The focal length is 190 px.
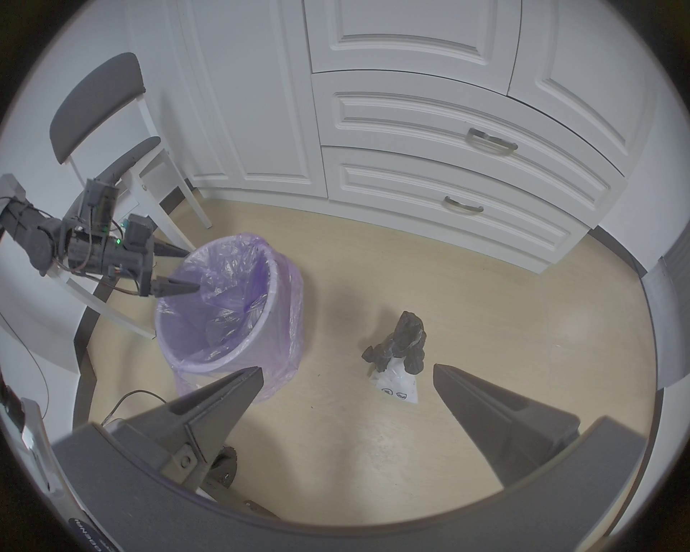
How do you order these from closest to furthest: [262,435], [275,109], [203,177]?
1. [262,435]
2. [275,109]
3. [203,177]

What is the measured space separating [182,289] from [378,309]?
0.422m

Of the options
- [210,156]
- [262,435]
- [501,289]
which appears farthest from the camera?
[210,156]

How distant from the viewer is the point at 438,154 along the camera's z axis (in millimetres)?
344

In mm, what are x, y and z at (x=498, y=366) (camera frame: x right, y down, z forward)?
(389, 228, 359)

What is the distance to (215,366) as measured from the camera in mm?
176

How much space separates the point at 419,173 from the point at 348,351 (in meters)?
0.463

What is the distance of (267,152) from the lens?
0.493 meters

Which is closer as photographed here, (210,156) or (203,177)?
(210,156)

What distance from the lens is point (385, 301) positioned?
47.7 centimetres

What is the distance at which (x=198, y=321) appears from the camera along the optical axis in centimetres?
30.1

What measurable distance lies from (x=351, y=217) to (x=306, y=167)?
0.225 m

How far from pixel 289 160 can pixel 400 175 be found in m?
0.335

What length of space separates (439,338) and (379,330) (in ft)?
0.496

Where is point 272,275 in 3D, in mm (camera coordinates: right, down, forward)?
(-101, -1, 248)

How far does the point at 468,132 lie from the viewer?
0.276 meters

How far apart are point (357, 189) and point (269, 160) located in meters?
0.306

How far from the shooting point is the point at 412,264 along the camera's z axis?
1.749ft

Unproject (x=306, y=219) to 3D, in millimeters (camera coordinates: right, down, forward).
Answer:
(-140, -208, 662)

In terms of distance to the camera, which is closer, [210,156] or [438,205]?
[438,205]

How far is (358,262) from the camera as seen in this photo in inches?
21.51

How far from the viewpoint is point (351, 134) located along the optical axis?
37.9 cm

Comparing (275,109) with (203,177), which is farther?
(203,177)
